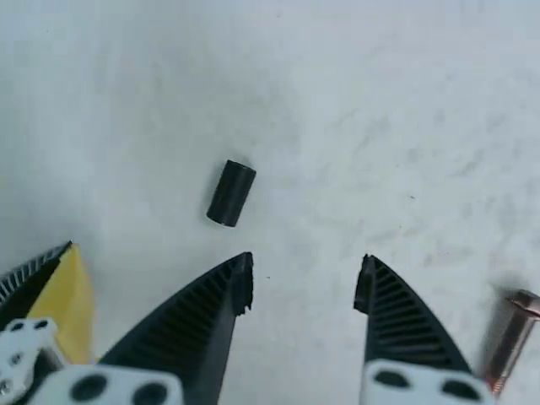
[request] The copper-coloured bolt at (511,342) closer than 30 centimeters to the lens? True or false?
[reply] True.
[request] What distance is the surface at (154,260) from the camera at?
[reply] About 24.2 centimeters.
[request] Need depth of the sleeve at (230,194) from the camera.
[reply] About 21.7 centimeters.
